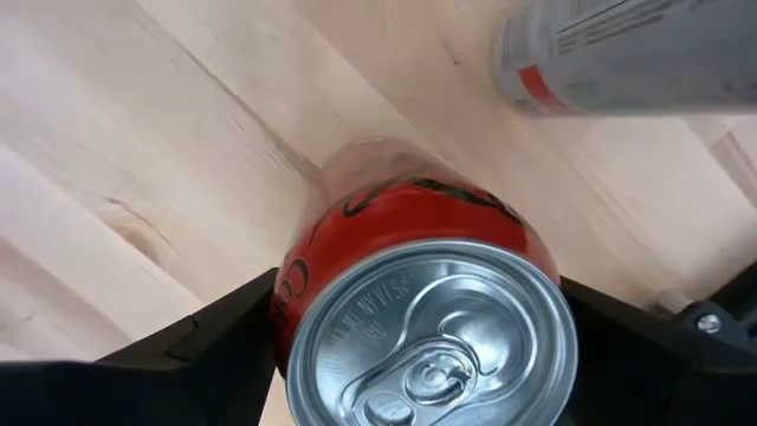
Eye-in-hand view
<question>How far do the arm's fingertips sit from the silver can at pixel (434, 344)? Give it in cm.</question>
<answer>3.8</answer>
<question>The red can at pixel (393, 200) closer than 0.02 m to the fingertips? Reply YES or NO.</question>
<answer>NO</answer>
